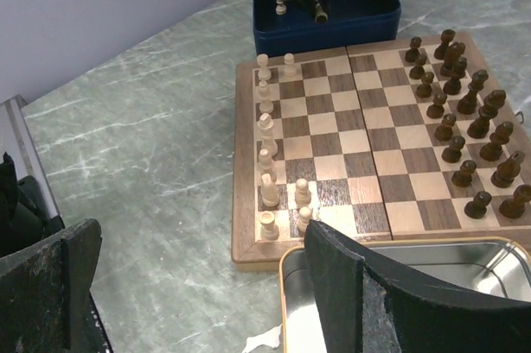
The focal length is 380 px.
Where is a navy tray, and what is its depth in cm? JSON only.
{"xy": [363, 21], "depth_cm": 45.8}
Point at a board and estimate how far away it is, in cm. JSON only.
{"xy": [361, 146], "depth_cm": 39.0}
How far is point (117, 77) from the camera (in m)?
0.593
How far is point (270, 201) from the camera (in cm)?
36.7
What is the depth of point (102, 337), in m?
0.359
